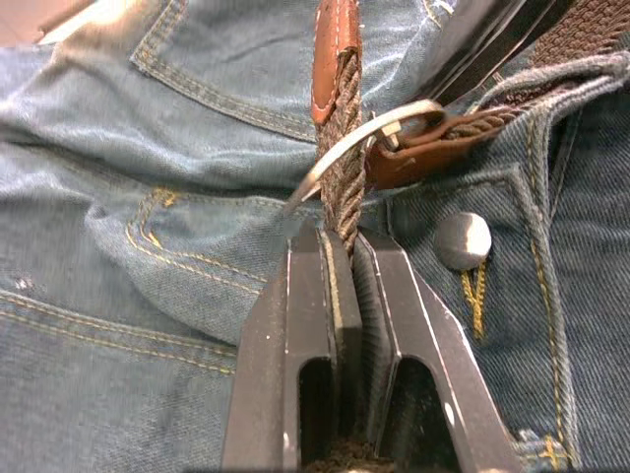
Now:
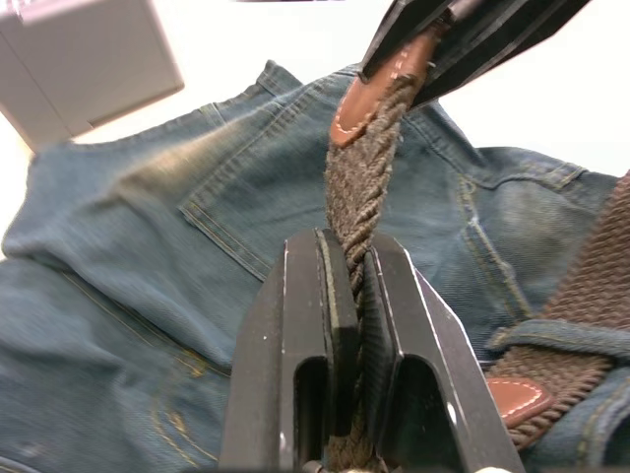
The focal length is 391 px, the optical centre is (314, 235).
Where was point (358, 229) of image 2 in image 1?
moved
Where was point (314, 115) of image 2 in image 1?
out of view
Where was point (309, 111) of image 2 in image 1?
out of view
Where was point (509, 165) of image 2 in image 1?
out of view
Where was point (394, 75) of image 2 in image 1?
moved
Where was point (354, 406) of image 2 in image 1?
on the gripper
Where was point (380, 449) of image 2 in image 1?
on the gripper
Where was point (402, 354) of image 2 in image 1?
on the gripper
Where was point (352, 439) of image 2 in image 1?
on the gripper
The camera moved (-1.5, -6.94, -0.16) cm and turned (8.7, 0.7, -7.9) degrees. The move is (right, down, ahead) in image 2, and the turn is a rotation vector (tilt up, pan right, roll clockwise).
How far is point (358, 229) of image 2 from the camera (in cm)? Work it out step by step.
In image 1: it moved, so can't triangulate
Depth by eye: about 7.4 cm
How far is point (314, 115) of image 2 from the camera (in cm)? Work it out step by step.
In image 1: out of view, so can't triangulate
Depth by eye: about 27.5 cm
